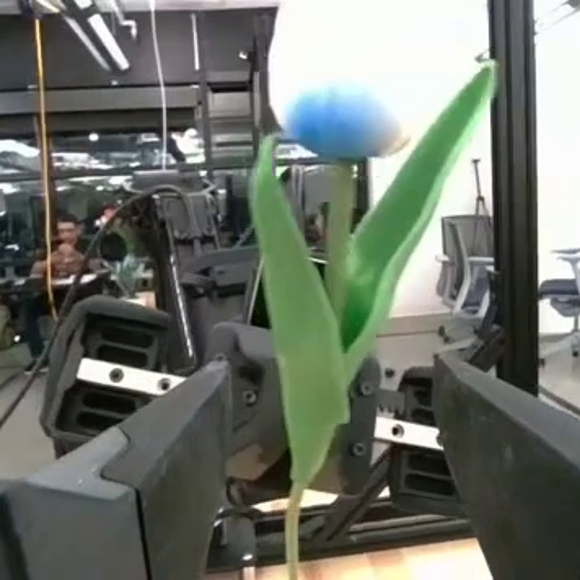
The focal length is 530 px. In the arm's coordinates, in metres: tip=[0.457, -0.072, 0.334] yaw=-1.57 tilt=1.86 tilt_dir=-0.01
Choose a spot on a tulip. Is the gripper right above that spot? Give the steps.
Tulip: pixel (325, 114)
Where the gripper would land: (337, 383)
Error right in the image: about -0.001 m
Error up in the image: about -0.016 m (measured parallel to the ground, though from here the point appears above the landing spot)
Image right, in the arm's axes = (cos(yaw), sin(yaw)) = (cos(-1.57), sin(-1.57)) = (0.001, -1.000)
Image up, in the arm's axes = (-sin(yaw), cos(yaw)) = (1.000, 0.001)
Move = error right * image right + error up * image up = -0.001 * (0.001, -1.000) + (-0.016) * (1.000, 0.001) = (-0.016, 0.001) m
Target = tip + move = (0.457, -0.072) + (-0.016, 0.001) = (0.441, -0.071) m
Length of the move = sqrt((-0.016)^2 + 0.001^2) = 0.016 m
Lined up (within 0.02 m)? 0.016 < 0.02, so yes
